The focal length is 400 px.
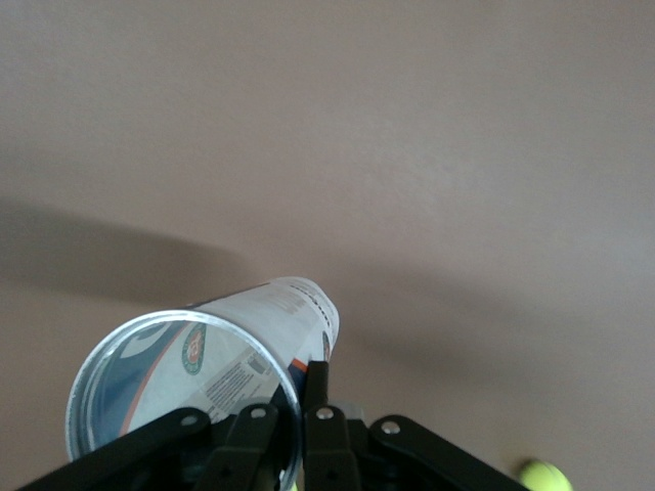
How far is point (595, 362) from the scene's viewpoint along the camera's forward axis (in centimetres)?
63.6

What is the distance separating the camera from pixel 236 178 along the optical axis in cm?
43.4

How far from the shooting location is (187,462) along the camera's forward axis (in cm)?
10.6

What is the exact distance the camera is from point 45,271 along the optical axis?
1.336 ft

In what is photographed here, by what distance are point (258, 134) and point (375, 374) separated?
342 mm

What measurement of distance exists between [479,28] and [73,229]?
0.51m

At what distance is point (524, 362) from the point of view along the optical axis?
0.60 metres

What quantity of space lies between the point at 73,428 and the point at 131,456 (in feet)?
0.22

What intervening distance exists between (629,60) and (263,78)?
484mm

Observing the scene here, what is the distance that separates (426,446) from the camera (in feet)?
0.33

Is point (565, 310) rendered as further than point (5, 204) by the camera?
Yes

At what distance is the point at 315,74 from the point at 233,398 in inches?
13.94

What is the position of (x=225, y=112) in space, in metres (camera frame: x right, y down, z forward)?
(-0.110, -0.145, 0.416)

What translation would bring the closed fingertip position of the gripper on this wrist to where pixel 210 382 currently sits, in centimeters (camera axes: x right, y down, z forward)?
(-5.0, 0.4, 3.5)

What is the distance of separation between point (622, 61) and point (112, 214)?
65.8 cm

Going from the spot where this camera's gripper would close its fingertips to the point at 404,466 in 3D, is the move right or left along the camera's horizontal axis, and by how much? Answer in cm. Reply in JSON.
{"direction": "right", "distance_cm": 2.9}

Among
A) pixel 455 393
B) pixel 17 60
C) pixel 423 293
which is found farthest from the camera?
pixel 455 393

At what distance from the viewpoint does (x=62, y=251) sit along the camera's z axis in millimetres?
407

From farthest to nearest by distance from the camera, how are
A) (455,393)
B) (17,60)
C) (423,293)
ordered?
(455,393) > (423,293) > (17,60)

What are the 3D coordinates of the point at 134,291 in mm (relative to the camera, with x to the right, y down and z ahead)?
(-215, 45, 434)

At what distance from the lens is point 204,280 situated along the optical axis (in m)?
0.45

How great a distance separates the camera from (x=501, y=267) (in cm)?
54.8

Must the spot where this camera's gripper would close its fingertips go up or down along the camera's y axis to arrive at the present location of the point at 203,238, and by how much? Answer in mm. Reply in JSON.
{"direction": "up", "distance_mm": 75}

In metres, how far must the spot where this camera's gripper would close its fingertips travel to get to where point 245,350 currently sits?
0.06

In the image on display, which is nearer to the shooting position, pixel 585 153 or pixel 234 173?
pixel 234 173

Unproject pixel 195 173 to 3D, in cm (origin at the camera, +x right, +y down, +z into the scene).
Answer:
(-14.4, -8.2, 42.2)
